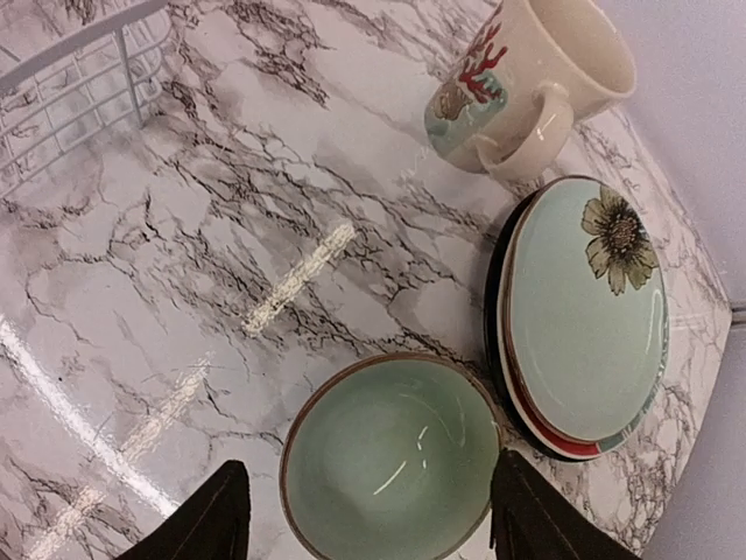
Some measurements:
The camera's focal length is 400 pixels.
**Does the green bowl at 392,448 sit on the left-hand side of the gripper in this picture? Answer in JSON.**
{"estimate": false}

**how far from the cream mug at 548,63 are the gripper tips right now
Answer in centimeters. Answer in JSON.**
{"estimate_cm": 19.4}

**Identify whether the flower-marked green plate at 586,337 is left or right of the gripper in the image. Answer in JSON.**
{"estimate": "right"}

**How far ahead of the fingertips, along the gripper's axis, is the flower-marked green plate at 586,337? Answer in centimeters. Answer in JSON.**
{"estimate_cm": 16.1}

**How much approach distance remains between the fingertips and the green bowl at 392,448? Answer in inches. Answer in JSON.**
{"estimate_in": 3.4}

